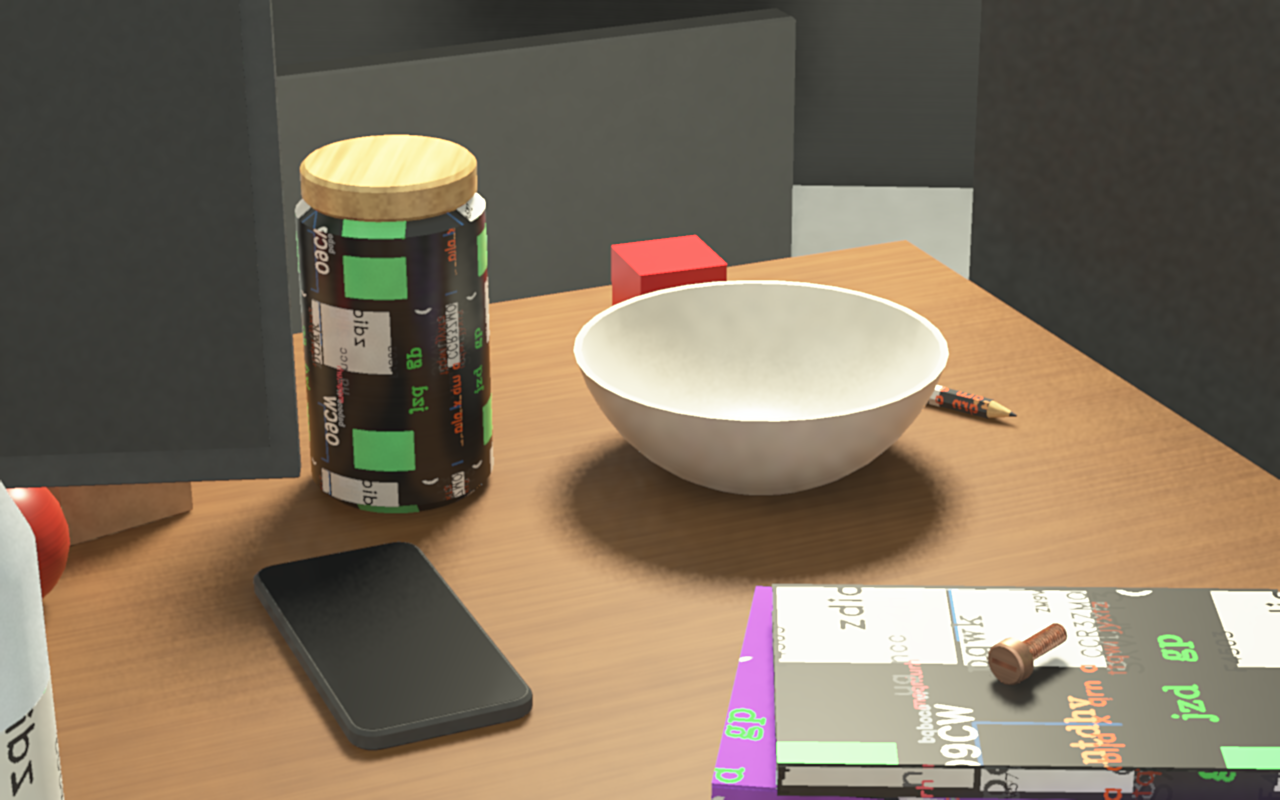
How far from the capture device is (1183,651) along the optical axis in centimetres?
89.1

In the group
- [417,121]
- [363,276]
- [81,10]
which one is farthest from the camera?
[417,121]

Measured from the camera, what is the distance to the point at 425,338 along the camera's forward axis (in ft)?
3.399

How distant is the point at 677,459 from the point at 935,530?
0.360 ft

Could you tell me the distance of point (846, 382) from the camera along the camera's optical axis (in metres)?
1.147

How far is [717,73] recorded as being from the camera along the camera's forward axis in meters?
3.355

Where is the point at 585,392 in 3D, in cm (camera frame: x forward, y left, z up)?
(118.7, 2.5, 0.3)

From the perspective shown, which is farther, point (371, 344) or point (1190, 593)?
point (371, 344)

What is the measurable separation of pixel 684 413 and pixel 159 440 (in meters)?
0.277

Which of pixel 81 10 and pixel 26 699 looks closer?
pixel 26 699

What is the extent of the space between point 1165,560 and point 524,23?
288.9 centimetres

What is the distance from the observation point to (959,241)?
365.4 centimetres

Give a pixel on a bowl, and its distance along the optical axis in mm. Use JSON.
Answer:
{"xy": [760, 376], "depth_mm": 1161}

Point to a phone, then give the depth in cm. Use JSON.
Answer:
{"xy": [390, 646], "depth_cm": 94.7}

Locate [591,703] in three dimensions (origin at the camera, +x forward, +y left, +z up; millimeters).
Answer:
(924, 17, -109)

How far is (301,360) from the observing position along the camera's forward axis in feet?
4.021

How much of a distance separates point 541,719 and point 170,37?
0.288 m

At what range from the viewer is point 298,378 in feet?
3.953

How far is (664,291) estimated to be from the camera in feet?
3.796
